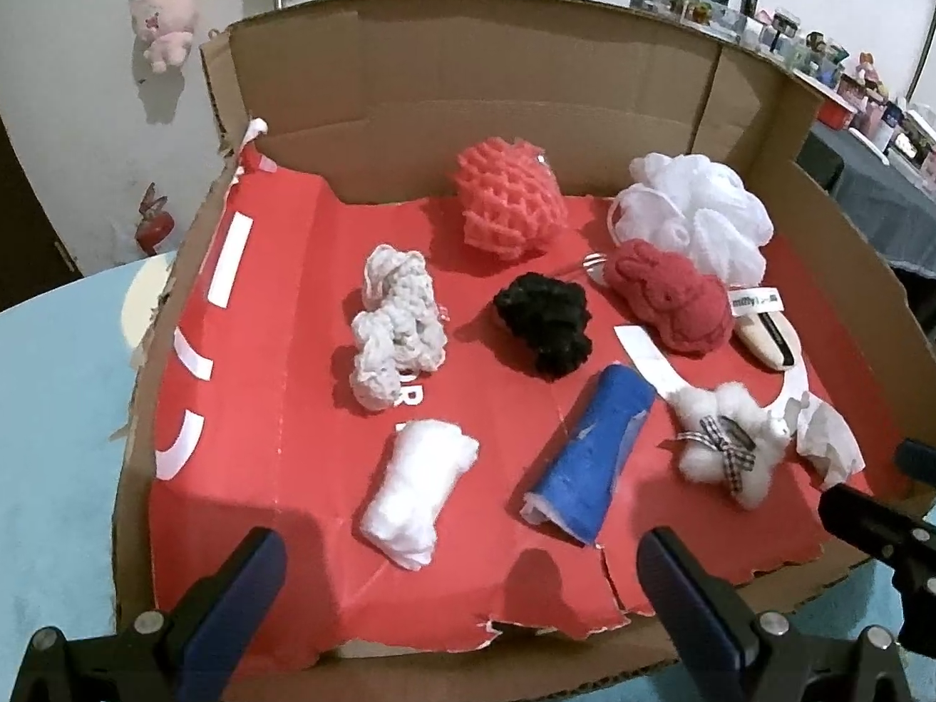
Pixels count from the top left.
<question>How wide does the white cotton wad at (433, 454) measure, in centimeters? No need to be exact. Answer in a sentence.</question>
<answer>Width-wise, the white cotton wad at (433, 454) comes in at 2cm.</answer>
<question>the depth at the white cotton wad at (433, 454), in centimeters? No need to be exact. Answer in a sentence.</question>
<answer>The range from the camera to the white cotton wad at (433, 454) is 15cm.</answer>
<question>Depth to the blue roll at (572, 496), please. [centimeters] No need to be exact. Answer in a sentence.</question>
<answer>The blue roll at (572, 496) lies at roughly 14cm from the camera.</answer>
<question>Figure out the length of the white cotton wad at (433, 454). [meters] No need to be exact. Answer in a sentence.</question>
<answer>Measured end to end, the white cotton wad at (433, 454) is approximately 0.05m.</answer>
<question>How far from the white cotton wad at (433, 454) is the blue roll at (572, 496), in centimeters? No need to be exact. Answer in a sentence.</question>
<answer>The vector from the blue roll at (572, 496) to the white cotton wad at (433, 454) has a length of 5cm.</answer>
